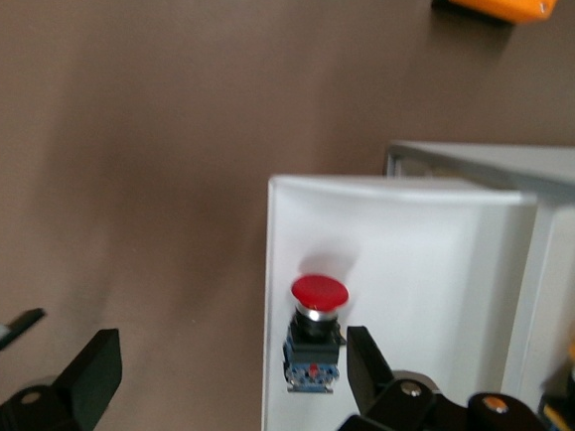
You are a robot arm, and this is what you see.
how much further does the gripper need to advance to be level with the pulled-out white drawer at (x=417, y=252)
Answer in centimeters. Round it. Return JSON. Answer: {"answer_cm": 10}
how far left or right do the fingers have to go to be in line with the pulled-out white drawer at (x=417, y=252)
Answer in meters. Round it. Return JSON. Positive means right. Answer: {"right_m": 0.12}
